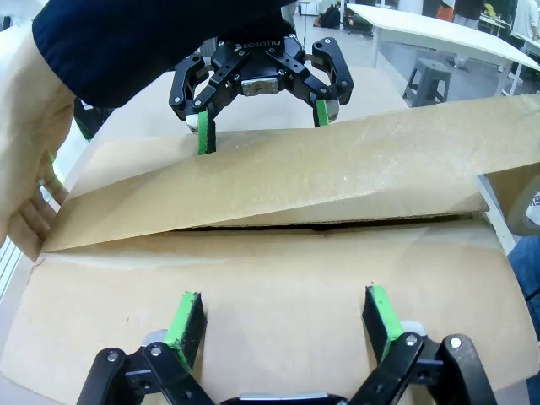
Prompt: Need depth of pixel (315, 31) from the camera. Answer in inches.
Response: 136.7 inches.

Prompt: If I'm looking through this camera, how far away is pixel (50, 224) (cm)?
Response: 20.6 centimeters.

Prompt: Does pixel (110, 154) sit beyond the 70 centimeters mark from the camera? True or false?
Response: False.

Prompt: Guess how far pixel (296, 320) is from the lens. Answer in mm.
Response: 146 millimeters.

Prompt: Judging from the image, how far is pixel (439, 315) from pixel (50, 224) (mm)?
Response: 283 millimeters.

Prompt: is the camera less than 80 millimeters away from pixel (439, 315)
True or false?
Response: False.

